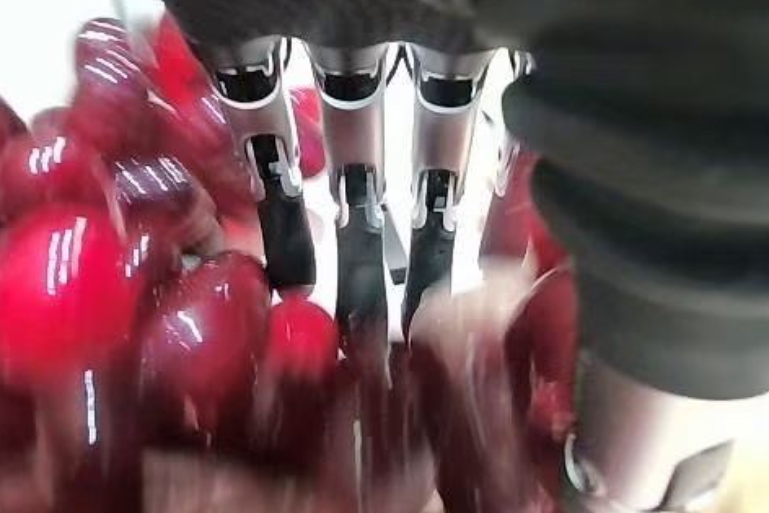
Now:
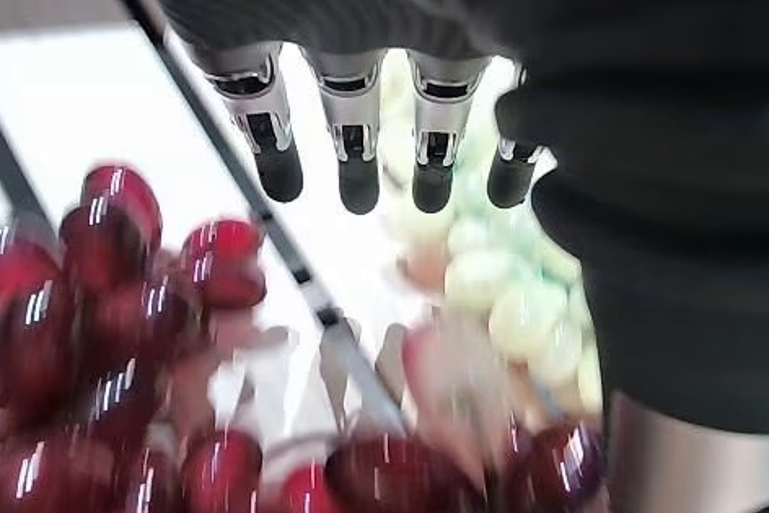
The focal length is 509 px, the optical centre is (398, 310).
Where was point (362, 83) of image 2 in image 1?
on the gripper
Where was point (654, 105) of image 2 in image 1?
on the gripper
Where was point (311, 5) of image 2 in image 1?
on the gripper
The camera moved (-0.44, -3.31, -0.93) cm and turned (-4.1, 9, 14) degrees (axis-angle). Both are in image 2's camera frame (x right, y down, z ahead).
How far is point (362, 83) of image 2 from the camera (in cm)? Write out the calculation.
In image 1: it moves with the camera, so can't triangulate
Estimated depth ≈ 12.2 cm
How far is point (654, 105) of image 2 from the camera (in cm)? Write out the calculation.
In image 1: it moves with the camera, so can't triangulate
Estimated depth ≈ 5.1 cm
